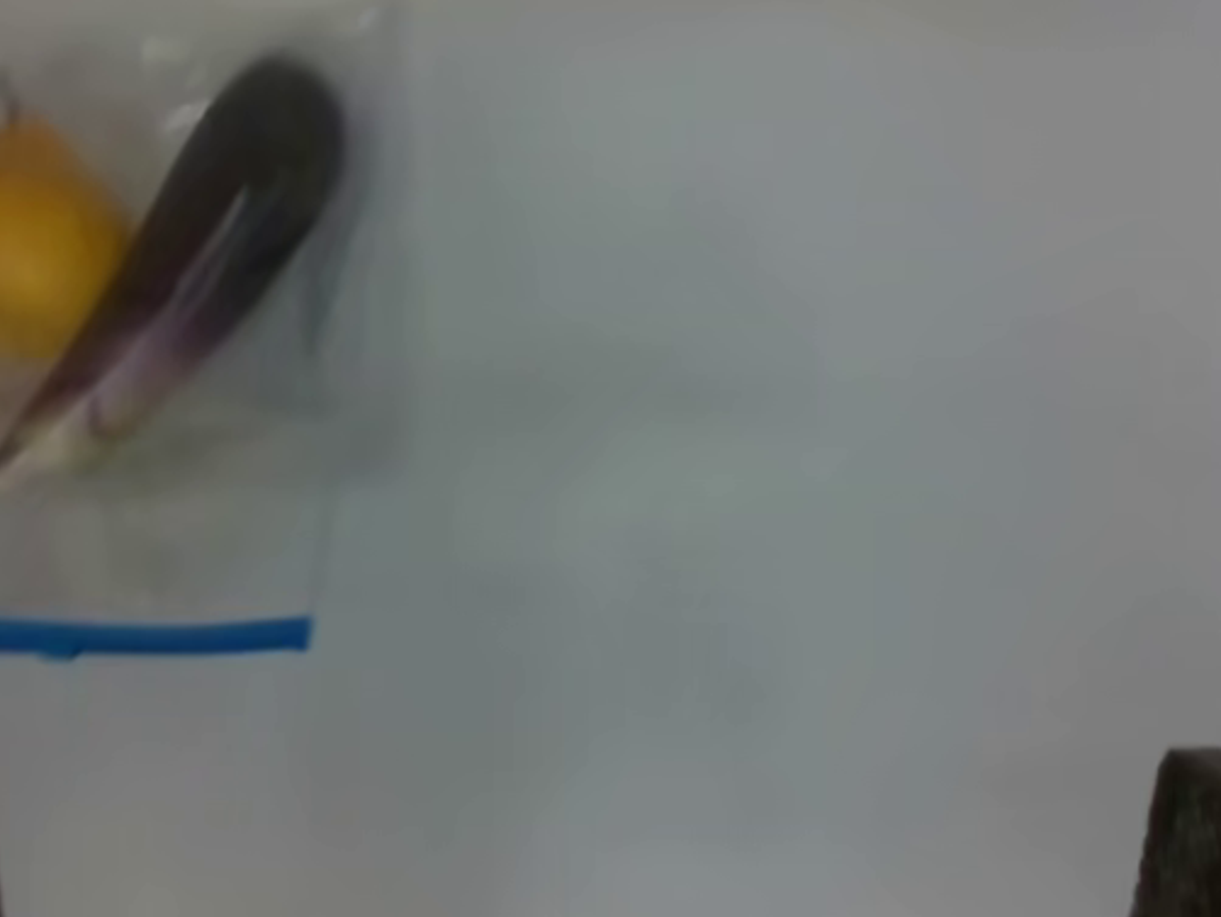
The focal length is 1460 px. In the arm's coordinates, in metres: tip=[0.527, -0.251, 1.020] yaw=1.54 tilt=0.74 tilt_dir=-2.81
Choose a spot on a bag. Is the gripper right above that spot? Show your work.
Bag: pixel (171, 548)
Going straight down, the gripper lands at: (864, 903)
Error right in the image ≈ -0.215 m
Error up in the image ≈ 0.112 m
Image right, in the arm's axes = (cos(yaw), sin(yaw)) = (cos(1.54), sin(1.54)) = (0.031, 1.000)
Image up, in the arm's axes = (-sin(yaw), cos(yaw)) = (-1.000, 0.031)
Move = error right · image right + error up · image up = -0.215 · (0.031, 1.000) + 0.112 · (-1.000, 0.031) = (-0.119, -0.212) m
Goal = tip + move = (0.527, -0.251) + (-0.119, -0.212) = (0.408, -0.463) m
Distance to move = √((-0.119)² + (-0.212)²) = 0.243 m
Lined up (within 0.02 m)? 0.243 ≥ 0.02, so no
